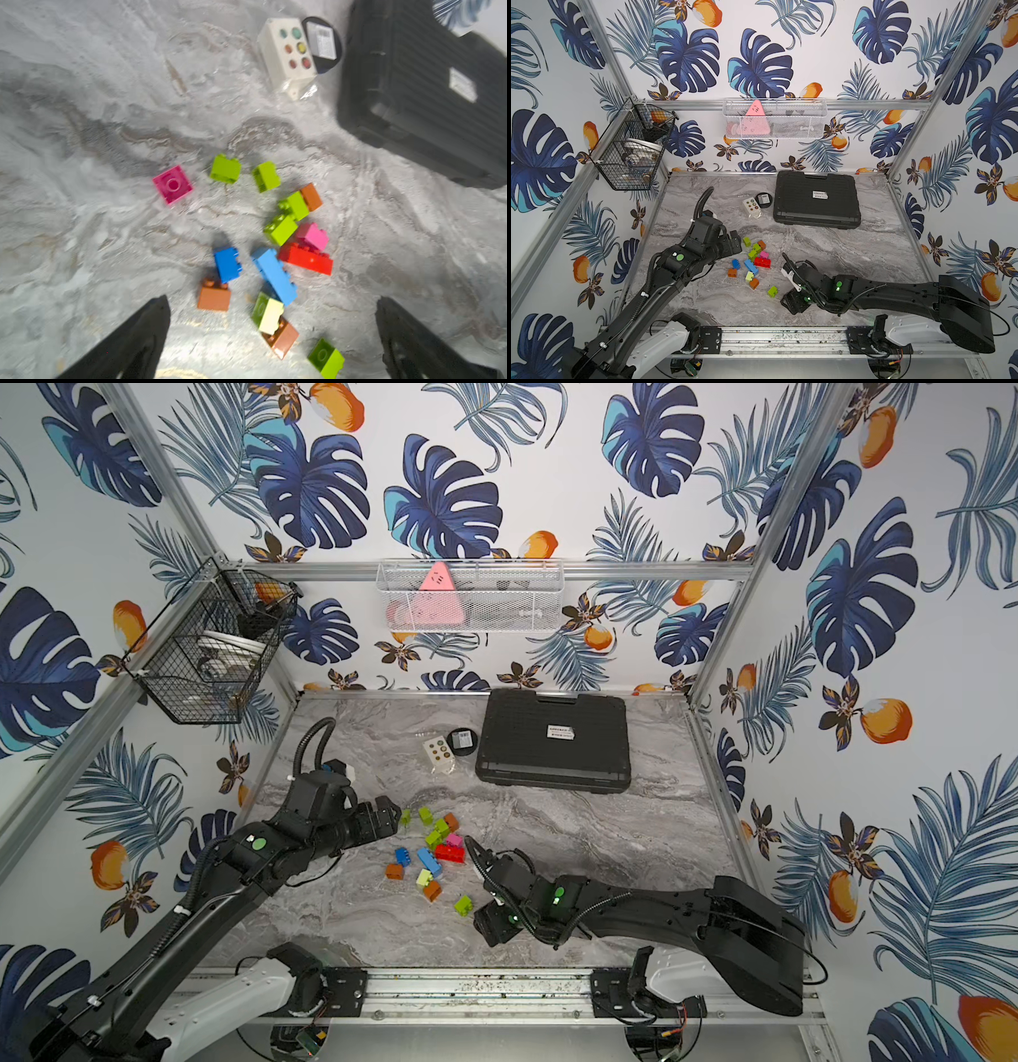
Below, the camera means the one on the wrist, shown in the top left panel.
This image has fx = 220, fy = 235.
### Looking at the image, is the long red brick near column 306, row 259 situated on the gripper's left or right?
Right.

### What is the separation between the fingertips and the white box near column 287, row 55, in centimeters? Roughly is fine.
31 centimeters.

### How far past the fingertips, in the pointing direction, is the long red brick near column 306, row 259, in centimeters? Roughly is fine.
15 centimeters.

